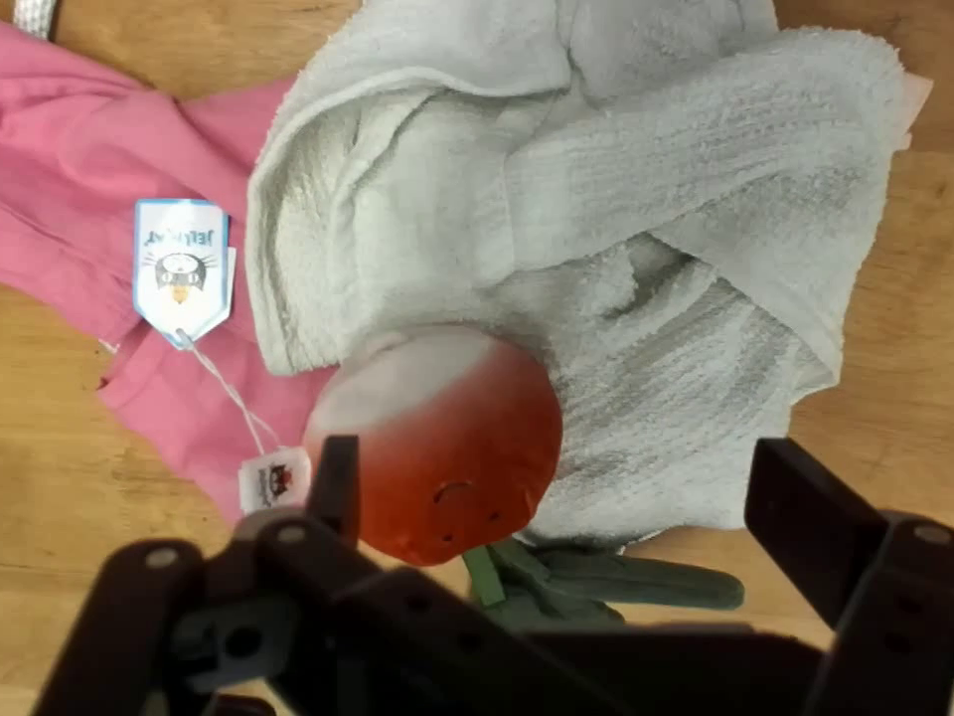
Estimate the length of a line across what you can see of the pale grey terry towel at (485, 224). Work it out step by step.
Real span: about 20.8 cm
Opposite edges: (257, 161), (843, 323)
Apparent span = sqrt((843 - 257)^2 + (323 - 161)^2) = 608 px
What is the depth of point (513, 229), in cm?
22.0
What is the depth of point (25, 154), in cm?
28.2
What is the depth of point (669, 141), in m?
0.213
